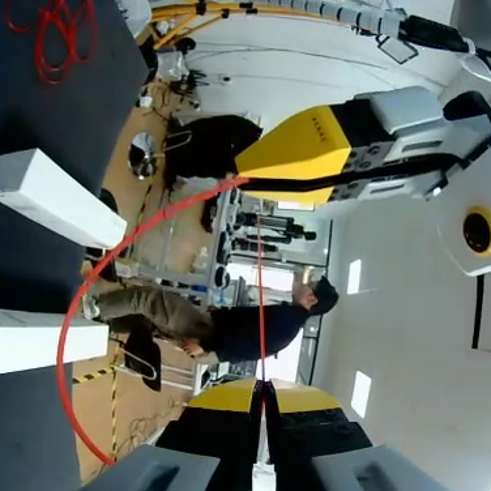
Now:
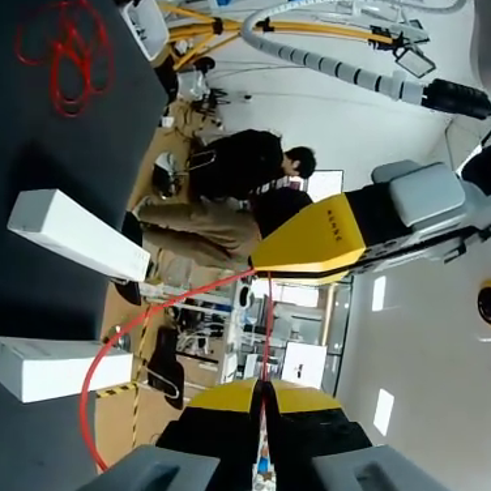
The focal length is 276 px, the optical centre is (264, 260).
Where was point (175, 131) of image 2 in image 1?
[153, 111]
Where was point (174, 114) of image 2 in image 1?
[152, 94]
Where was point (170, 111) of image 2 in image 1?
[148, 91]
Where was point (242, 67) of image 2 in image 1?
[222, 49]
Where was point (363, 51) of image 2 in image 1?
[345, 34]
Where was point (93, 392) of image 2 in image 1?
[69, 368]
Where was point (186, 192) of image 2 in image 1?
[161, 173]
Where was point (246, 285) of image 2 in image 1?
[221, 264]
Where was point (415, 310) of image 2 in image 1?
[391, 292]
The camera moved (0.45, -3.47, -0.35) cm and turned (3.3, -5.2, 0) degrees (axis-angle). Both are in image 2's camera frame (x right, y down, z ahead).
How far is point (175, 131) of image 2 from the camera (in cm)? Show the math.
Match in image 1: (153, 111)
Lens distortion: too large to triangulate
Depth by eye: about 209.7 cm
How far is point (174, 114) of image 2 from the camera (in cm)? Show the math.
Match in image 1: (152, 94)
Lens distortion: too large to triangulate
Depth by eye: about 198.3 cm
